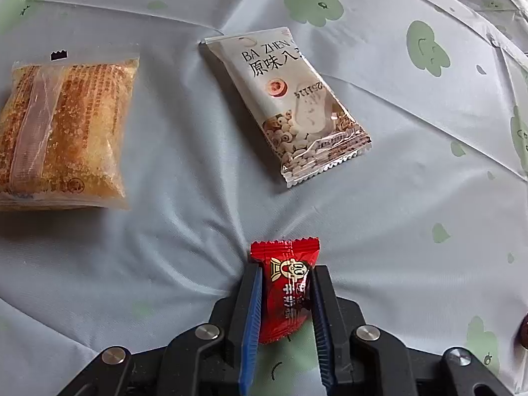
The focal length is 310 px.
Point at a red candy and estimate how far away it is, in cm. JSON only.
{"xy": [286, 261], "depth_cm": 11.8}
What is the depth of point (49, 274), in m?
0.095
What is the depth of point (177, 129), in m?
0.132
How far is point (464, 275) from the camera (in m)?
0.147
